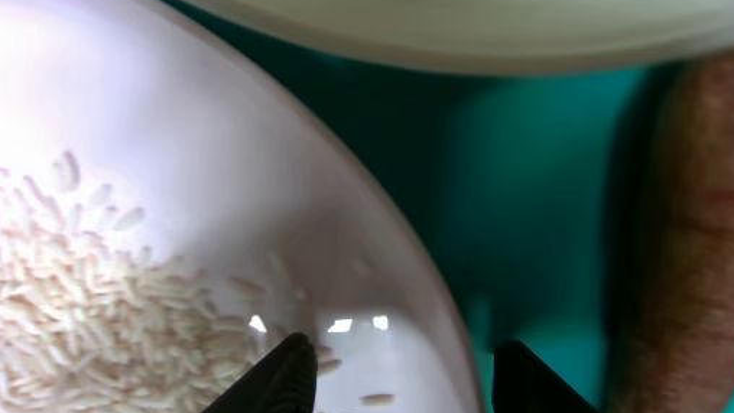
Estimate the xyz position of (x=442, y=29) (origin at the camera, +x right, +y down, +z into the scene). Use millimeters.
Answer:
(13, -29, 76)

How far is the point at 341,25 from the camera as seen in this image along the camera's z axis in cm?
7.8

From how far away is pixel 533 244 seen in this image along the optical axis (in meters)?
0.091

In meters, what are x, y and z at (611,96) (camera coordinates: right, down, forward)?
(0.044, -0.020, 0.080)

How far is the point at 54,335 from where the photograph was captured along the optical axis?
0.313ft

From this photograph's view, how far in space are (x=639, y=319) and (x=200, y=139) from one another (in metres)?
0.085

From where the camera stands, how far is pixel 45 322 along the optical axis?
0.312 ft

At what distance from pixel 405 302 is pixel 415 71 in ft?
0.146

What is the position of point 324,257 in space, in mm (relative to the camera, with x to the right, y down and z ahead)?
(-8, 10, 93)

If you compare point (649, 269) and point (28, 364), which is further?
point (28, 364)

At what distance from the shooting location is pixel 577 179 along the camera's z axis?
0.086m

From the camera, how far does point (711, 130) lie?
0.061 m

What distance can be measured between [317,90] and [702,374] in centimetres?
8.2

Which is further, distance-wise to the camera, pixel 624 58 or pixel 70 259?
pixel 70 259

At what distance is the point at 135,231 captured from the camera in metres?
0.092

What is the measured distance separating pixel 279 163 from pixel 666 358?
0.249 feet

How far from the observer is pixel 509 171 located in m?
0.086

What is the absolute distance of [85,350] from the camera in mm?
96

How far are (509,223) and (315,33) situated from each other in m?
0.050

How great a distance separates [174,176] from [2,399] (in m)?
0.058

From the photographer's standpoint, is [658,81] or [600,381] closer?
[658,81]
